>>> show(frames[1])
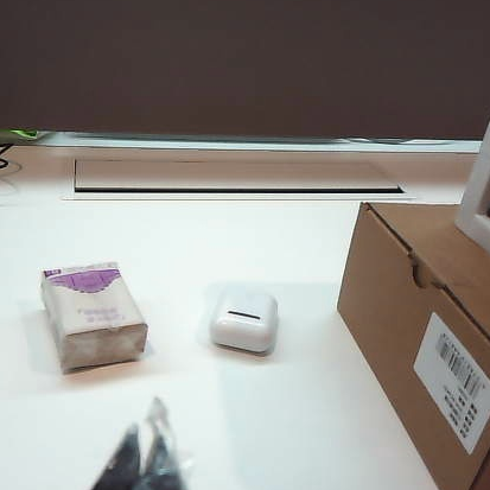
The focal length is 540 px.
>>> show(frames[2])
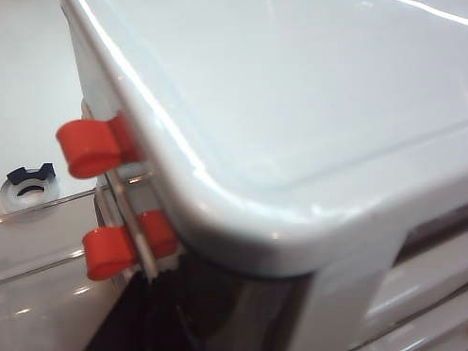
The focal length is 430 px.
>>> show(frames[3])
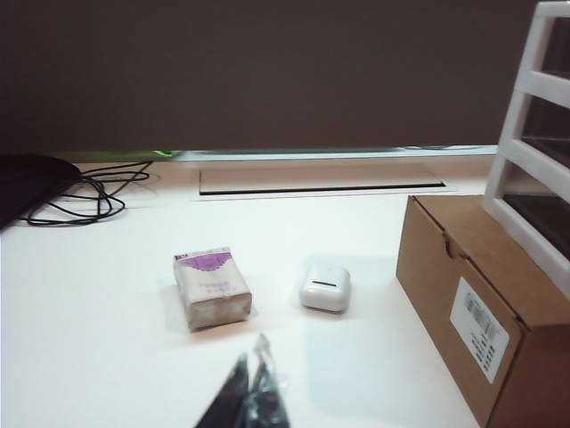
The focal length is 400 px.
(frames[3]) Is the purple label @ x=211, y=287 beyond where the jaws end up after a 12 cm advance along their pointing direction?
yep

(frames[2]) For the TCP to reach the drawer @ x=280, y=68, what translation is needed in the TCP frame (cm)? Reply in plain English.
The hand-frame displacement from the fingertips to the drawer @ x=280, y=68 is 3.0 cm right, 3.9 cm up and 3.2 cm forward.

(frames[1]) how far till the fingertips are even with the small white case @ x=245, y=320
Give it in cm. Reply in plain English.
Ignoring sideways offset, the small white case @ x=245, y=320 is ahead of the fingertips along the tool axis by 21.2 cm.

